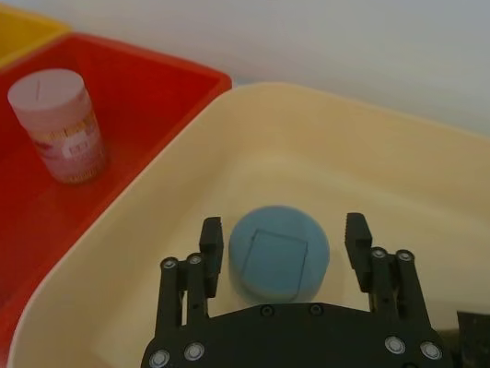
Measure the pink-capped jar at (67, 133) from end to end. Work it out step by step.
Actual size ≈ 9.0 cm
Opposite edges: (37, 72), (89, 178)
Apparent size = √((89 - 37)² + (178 - 72)²) = 118 px
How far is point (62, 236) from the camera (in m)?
0.27
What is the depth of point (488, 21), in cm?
30.5
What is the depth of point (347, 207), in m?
0.30
